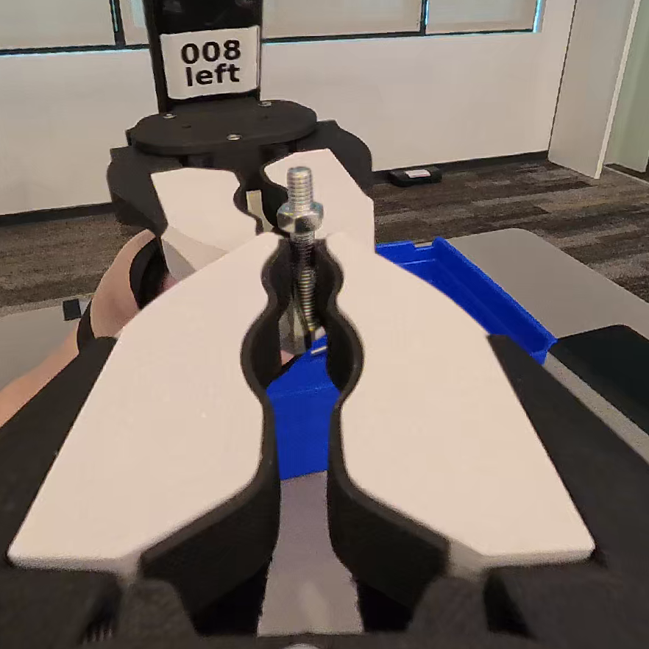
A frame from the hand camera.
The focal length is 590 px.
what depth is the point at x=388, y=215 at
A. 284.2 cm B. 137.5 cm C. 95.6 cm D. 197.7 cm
A
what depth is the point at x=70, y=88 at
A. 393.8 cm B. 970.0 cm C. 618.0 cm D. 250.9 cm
D
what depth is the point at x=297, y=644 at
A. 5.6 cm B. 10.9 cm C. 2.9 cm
A
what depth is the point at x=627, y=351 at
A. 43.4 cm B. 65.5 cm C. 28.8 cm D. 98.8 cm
B
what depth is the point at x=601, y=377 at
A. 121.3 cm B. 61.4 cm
B
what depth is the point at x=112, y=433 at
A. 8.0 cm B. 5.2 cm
A
